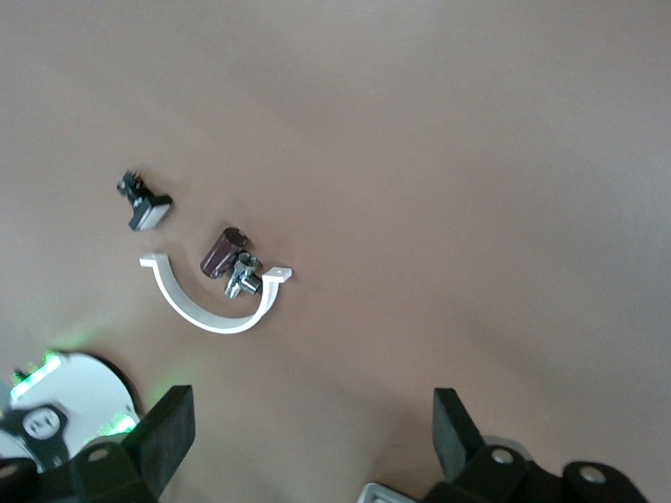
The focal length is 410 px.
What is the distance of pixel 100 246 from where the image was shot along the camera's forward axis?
1.785 feet

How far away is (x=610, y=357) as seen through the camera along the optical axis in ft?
1.297

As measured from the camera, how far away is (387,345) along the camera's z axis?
1.533 feet

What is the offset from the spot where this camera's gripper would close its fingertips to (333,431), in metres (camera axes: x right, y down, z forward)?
(0.004, 0.174, 0.382)

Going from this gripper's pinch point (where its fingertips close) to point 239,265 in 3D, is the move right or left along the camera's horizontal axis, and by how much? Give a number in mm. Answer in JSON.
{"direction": "left", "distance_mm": 103}

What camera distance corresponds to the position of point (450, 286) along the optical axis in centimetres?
41.7

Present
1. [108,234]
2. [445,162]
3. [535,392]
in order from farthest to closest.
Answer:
[108,234]
[535,392]
[445,162]

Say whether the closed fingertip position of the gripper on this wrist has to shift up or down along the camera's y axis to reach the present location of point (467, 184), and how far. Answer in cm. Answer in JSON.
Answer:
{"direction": "up", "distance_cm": 12.8}

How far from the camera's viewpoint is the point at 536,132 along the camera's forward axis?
13.41 inches

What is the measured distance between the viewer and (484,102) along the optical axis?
34.4 cm

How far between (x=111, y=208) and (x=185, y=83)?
198 millimetres

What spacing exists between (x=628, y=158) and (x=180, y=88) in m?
0.423

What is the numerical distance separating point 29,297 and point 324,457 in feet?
1.696

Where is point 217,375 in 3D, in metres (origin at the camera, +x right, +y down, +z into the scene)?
(-0.171, 0.169, 0.572)

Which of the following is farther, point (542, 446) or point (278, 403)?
point (278, 403)

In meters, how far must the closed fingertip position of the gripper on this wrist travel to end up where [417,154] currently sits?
0.277

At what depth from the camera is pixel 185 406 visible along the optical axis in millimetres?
143

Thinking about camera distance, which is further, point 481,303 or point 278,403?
point 278,403

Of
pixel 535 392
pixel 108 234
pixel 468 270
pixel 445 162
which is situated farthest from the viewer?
pixel 108 234

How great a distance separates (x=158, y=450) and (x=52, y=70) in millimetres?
511

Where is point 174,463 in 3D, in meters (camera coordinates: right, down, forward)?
(-0.054, 0.068, 0.131)

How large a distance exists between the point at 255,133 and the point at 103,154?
0.681 feet

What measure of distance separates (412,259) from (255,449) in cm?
40.1

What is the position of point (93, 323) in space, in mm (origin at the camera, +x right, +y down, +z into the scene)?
(-370, 102, 609)

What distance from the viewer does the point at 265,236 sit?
45.9 centimetres

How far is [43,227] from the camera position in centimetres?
56.2

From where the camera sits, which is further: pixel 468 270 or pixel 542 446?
pixel 542 446
